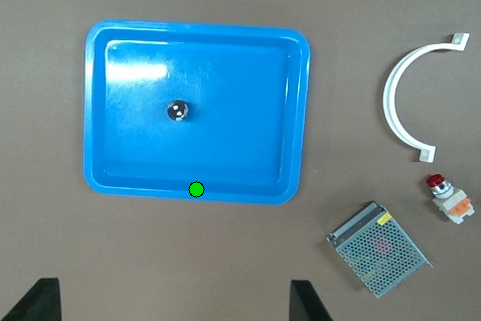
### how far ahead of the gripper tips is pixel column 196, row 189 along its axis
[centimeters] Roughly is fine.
45

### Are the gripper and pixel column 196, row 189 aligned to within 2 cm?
No.

